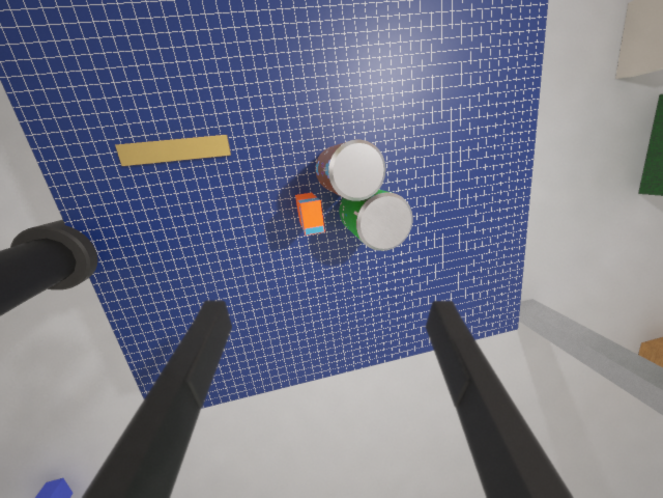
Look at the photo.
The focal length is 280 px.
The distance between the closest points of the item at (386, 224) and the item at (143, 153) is 17.1cm.
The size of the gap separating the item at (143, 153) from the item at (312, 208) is 10.4cm.
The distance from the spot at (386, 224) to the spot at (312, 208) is 9.4cm.
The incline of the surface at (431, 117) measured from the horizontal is 0°.
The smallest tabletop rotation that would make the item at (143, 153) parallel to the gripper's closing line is 6°.
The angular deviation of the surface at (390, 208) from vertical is 90°.
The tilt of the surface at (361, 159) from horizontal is 0°.
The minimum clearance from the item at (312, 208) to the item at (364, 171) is 1.9cm.
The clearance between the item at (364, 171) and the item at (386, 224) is 0.4cm.
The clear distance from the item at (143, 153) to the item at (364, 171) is 11.9cm.
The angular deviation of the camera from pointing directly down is 20°.
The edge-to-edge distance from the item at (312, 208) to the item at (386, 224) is 3.8cm.
